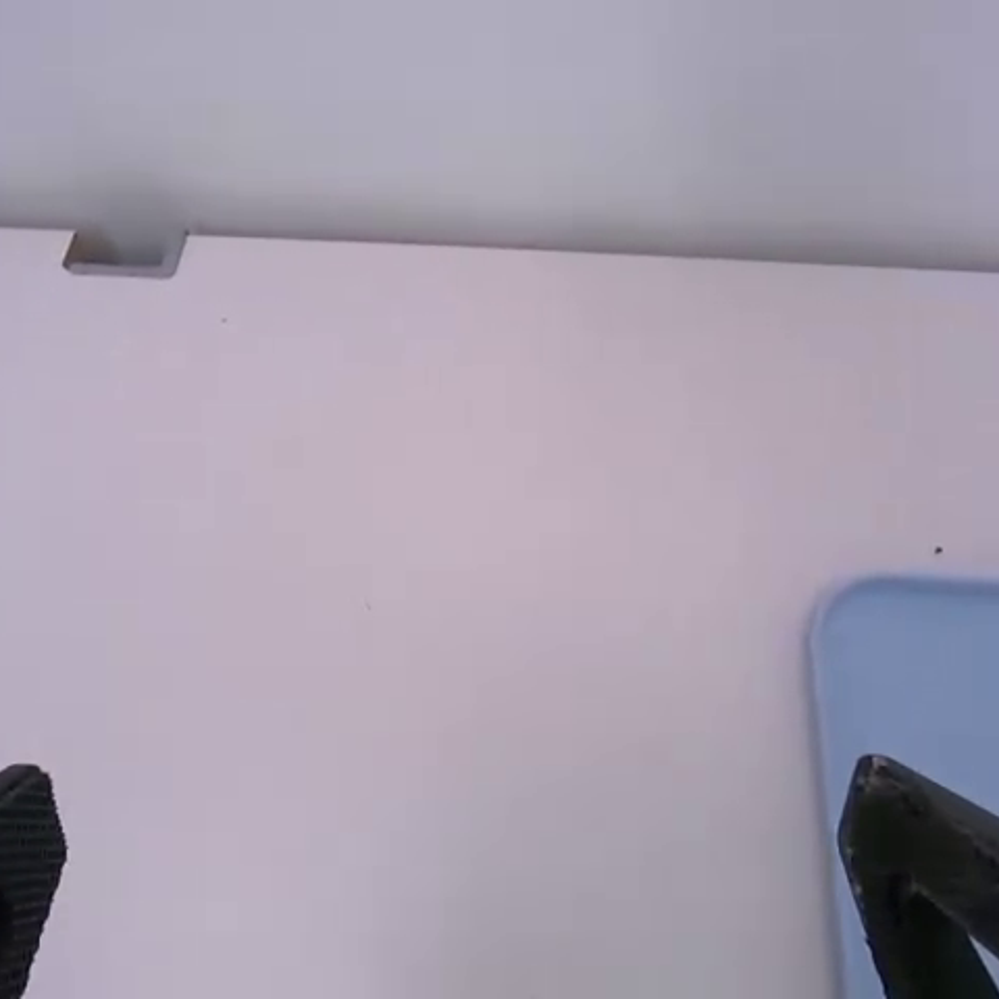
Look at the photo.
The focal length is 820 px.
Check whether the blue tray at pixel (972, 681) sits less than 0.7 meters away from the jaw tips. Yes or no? yes
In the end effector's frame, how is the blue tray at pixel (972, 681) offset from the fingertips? 0.213 meters to the right / 0.132 meters down / 0.194 meters forward
